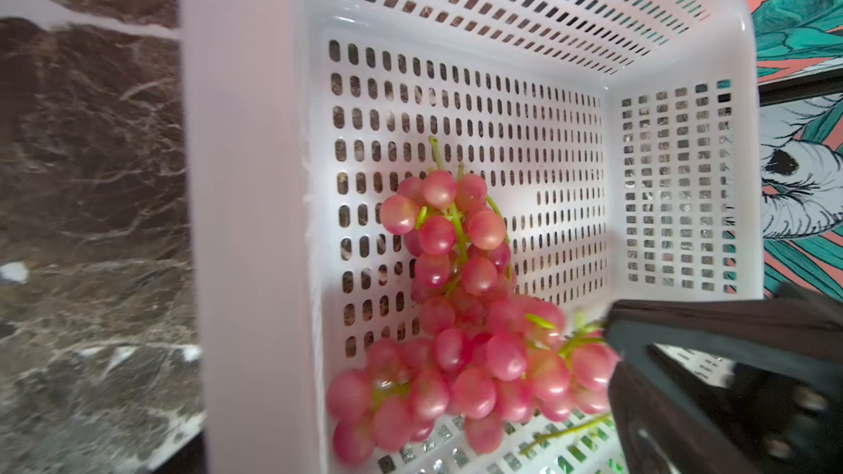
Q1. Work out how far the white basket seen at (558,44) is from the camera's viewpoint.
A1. 232 mm

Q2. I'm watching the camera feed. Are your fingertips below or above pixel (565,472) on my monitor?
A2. above

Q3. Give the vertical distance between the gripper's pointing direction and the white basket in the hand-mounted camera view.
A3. up: 76 mm

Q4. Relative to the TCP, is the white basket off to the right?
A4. yes

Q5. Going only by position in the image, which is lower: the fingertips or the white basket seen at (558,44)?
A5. the fingertips

